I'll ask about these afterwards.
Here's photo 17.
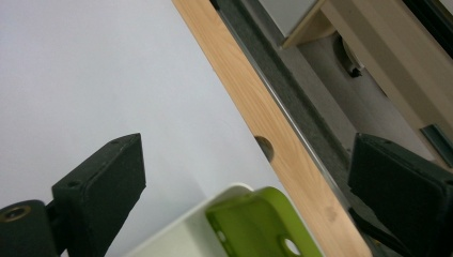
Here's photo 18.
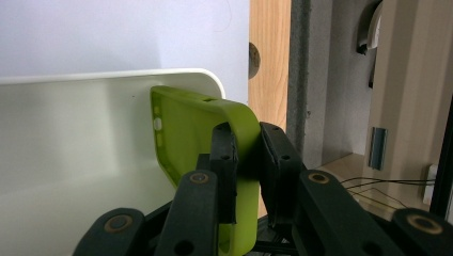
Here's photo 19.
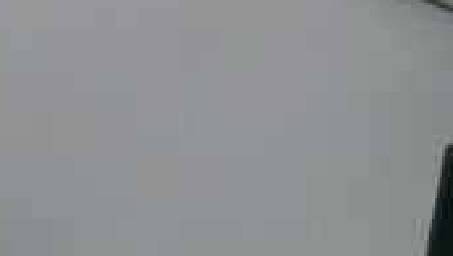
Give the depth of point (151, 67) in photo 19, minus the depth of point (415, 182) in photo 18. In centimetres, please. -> -71.2 cm
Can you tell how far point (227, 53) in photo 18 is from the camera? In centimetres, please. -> 26.5 cm
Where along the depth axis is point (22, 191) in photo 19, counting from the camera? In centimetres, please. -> 21.2 cm
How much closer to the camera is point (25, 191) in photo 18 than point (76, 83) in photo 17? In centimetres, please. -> 10.2 cm
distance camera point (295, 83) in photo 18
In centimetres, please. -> 130.6 cm
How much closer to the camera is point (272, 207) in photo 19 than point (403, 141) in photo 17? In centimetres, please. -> 137.4 cm
